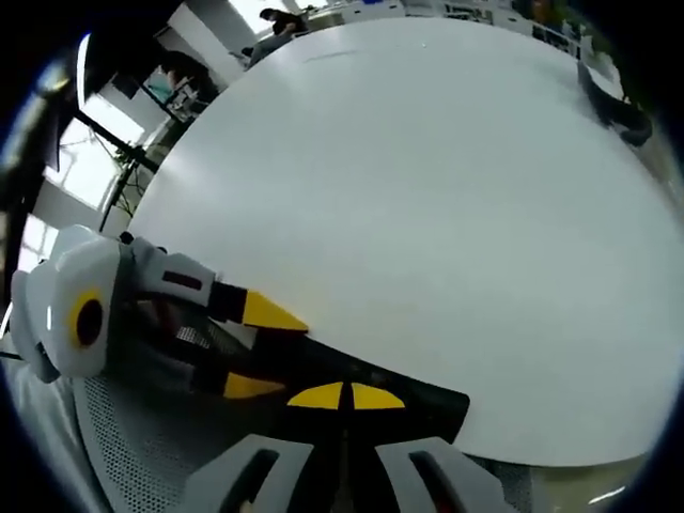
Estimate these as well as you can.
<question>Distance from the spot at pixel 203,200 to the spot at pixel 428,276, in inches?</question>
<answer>12.3 inches</answer>
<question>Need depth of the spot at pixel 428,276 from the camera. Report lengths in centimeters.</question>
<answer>14.2 centimeters</answer>
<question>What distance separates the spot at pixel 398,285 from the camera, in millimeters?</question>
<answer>147 millimeters</answer>
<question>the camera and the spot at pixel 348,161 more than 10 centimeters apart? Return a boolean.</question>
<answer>True</answer>
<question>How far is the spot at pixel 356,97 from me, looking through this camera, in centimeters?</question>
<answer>23.1 centimeters</answer>
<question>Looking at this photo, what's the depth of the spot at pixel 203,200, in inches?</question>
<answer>10.7 inches</answer>
